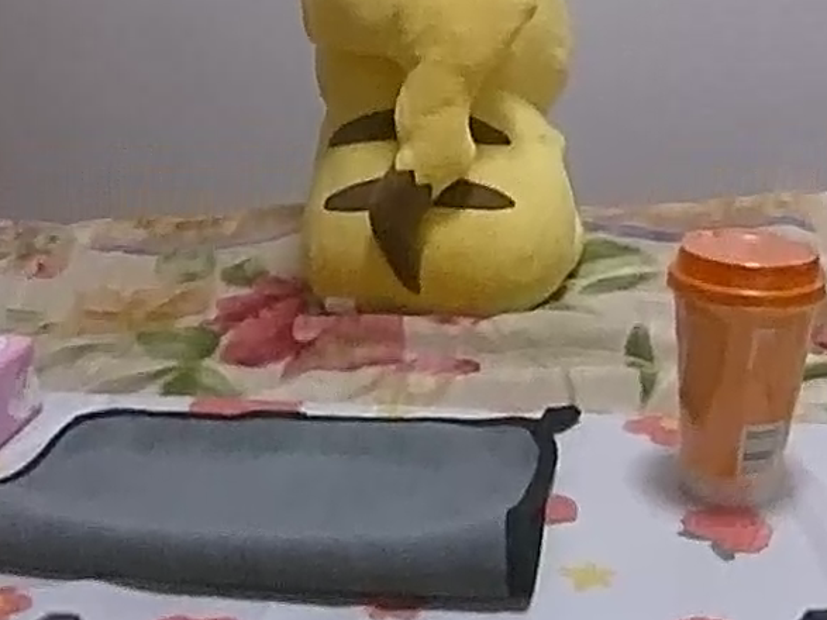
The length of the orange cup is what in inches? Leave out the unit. 5.6
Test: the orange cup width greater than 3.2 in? nope
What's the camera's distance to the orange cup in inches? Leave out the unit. 19.1
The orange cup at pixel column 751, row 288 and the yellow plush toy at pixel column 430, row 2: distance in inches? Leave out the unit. 15.9
